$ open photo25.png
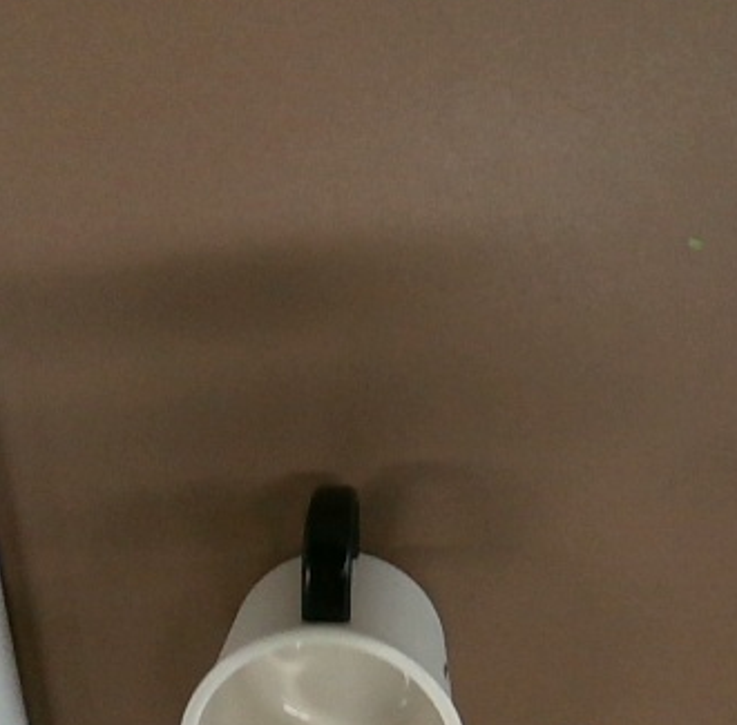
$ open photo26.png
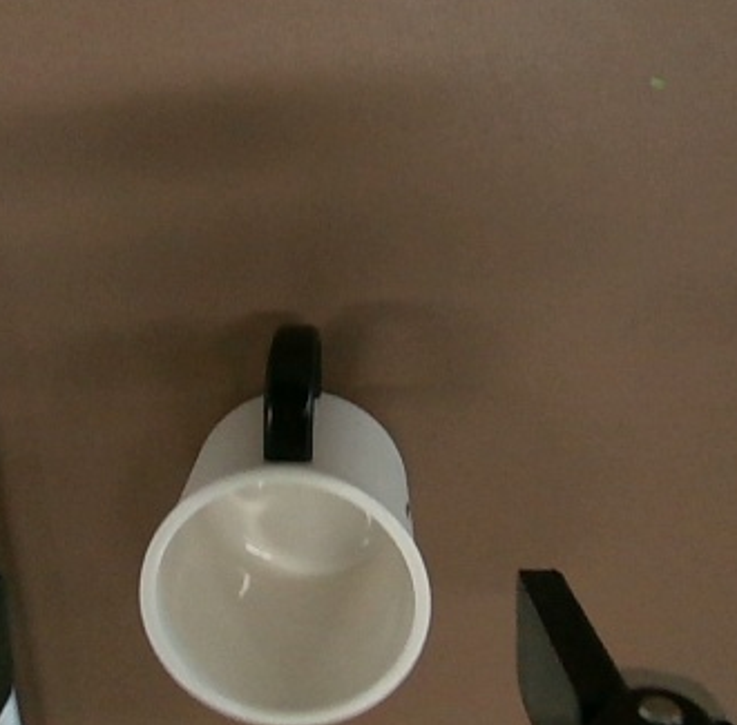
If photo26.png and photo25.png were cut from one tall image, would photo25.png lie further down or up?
Up
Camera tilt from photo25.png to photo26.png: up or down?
Down
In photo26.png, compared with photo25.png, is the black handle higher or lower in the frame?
Higher
